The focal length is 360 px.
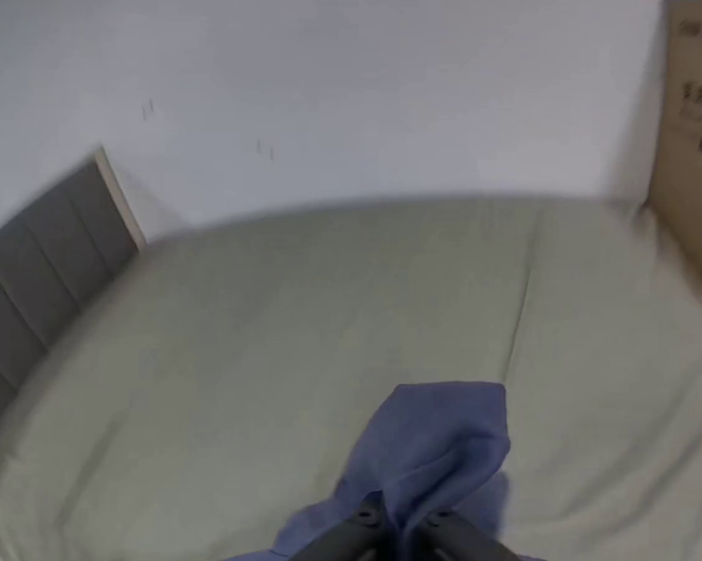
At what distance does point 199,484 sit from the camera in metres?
0.337

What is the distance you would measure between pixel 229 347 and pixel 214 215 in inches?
24.90

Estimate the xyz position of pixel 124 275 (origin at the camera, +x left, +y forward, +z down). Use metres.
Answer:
(0.683, 0.947, -0.043)

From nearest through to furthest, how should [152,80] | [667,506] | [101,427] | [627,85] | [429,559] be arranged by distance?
1. [429,559]
2. [667,506]
3. [101,427]
4. [627,85]
5. [152,80]

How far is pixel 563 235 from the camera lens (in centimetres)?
57.2

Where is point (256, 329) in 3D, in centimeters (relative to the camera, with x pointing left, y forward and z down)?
(14.8, 53.9, 7.2)

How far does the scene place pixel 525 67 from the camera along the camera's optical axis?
0.603m

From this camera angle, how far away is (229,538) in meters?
0.277

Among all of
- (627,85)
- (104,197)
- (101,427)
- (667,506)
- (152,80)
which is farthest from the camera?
(104,197)

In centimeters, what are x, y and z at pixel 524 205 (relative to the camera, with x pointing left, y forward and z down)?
(-36.2, 69.6, -17.4)

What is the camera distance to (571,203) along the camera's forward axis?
0.678 metres

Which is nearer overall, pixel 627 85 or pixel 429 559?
pixel 429 559

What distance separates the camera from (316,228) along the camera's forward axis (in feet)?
2.602

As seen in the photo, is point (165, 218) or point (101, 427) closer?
point (101, 427)

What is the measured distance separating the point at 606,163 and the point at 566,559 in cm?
79.7

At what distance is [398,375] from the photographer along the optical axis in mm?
399

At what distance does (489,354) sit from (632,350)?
0.189 meters

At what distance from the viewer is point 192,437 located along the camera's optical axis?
0.394m

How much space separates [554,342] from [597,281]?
0.539ft

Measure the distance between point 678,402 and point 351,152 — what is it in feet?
2.619

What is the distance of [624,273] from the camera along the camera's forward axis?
455 mm

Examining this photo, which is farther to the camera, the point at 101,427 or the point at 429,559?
the point at 101,427

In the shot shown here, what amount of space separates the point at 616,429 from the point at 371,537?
0.337 metres
